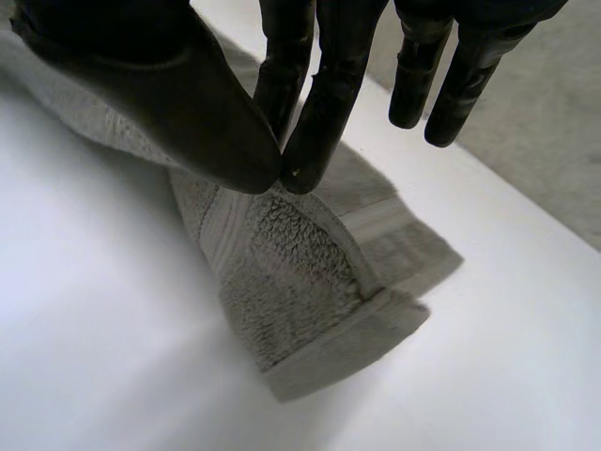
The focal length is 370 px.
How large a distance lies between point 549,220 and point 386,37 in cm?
44.8

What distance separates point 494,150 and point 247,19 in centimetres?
52.4

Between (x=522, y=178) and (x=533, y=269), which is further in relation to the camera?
(x=522, y=178)

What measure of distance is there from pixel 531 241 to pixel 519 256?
0.221 feet

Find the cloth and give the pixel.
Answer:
[292,272]

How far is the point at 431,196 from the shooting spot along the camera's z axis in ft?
1.73

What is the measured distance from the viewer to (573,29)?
0.54 m

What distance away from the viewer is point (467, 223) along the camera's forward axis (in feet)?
1.69

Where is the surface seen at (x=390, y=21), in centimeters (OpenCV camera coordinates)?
(17.9, -38.7, 70.6)

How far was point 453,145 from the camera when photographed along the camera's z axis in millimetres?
671

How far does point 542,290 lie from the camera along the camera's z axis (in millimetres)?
467

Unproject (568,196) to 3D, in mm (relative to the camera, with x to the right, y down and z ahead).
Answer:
(449, -42, 606)

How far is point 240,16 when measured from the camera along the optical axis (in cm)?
70.9

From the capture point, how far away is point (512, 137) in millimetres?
633

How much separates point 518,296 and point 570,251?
205 mm

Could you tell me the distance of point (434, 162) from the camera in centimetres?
59.9
